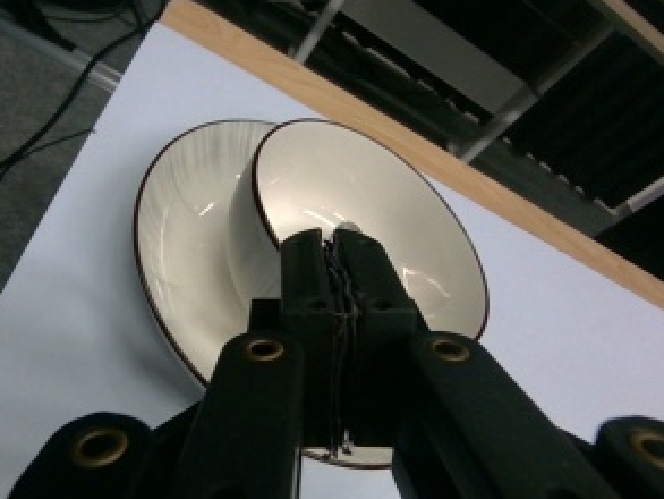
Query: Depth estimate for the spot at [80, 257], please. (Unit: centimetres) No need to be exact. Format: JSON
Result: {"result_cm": 19}
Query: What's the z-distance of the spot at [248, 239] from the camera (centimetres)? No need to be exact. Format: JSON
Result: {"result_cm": 17}
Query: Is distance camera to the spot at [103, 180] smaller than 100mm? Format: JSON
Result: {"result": false}
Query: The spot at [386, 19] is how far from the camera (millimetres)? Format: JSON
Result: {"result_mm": 1649}
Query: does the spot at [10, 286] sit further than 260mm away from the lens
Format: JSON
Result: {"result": false}
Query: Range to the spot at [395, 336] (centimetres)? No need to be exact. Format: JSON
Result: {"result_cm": 8}
